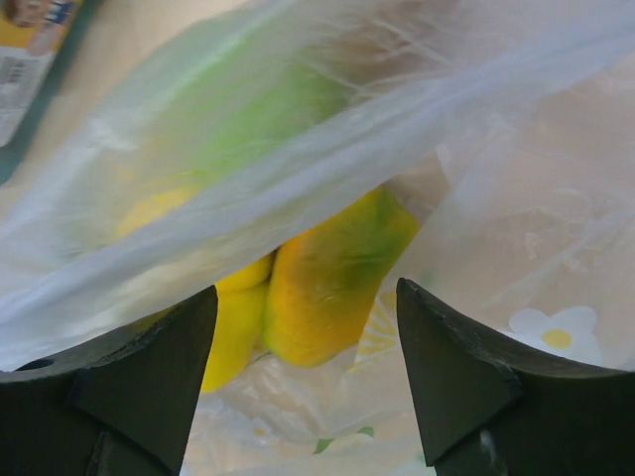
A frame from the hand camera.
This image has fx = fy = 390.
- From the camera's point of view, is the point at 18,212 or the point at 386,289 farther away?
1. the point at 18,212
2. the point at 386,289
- 1
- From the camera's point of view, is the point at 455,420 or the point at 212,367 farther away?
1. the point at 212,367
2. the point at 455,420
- 1
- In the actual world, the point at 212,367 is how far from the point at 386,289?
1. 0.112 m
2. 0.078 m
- 1
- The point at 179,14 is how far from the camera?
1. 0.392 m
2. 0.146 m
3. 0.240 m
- 3
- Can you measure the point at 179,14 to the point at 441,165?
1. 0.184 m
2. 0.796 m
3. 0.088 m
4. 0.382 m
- 1
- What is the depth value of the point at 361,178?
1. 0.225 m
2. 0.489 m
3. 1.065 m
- 1
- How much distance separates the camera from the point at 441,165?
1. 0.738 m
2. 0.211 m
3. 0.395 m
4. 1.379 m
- 2
